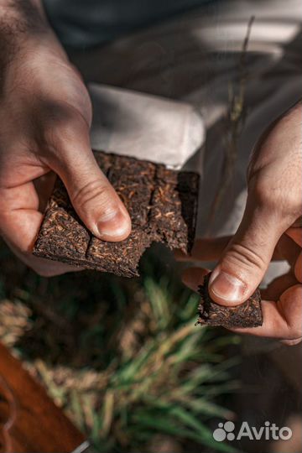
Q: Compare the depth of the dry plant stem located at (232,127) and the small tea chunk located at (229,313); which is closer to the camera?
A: the small tea chunk
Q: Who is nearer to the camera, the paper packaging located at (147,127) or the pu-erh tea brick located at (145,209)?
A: the pu-erh tea brick
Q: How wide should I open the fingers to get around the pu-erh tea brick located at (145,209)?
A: roughly 3 inches
